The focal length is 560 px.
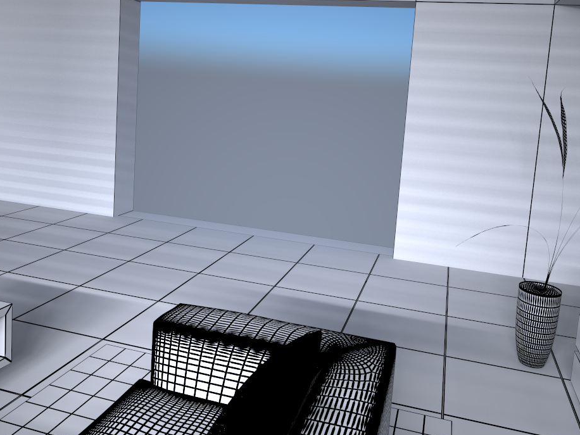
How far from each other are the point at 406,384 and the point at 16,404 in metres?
1.82

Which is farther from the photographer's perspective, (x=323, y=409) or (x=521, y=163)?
(x=521, y=163)

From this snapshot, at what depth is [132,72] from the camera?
5.63m

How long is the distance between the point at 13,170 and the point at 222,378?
16.1 ft

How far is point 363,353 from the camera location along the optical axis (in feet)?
6.58

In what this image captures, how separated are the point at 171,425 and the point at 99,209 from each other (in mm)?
4203

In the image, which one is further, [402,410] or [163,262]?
[163,262]

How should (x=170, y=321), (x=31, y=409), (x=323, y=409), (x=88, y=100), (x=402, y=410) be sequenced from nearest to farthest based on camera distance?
(x=323, y=409), (x=170, y=321), (x=31, y=409), (x=402, y=410), (x=88, y=100)

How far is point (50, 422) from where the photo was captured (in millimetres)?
2430

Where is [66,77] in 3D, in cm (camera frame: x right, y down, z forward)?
(-230, -143, 559)

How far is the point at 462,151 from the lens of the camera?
465 centimetres

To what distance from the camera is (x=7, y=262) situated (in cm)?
424

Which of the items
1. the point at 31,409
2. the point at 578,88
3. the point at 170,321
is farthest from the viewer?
the point at 578,88

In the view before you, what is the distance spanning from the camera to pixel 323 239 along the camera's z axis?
5495 mm

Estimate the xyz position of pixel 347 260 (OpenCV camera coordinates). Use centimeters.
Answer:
(50, 36, 486)

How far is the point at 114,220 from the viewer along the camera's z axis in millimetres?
5638

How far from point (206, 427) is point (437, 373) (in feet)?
5.00

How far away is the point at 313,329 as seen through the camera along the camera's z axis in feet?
7.07

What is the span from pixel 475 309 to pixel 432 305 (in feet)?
0.97

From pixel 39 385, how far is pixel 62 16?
13.5ft

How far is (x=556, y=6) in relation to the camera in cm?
421

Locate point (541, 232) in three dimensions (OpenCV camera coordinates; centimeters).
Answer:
(205, 11, 462)

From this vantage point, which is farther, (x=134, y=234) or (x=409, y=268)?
(x=134, y=234)
